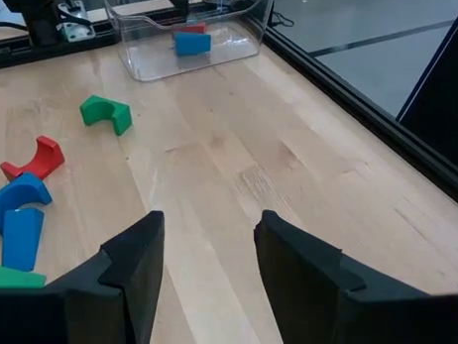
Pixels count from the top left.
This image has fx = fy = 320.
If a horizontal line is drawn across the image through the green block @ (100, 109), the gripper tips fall below it.
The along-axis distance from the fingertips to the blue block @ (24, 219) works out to 17.5 cm.
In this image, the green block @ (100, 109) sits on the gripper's left.
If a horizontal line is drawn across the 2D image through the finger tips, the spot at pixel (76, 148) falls above it.
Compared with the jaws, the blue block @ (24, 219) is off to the left.
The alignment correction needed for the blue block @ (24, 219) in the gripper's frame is 16.5 cm to the left and 10.1 cm down.
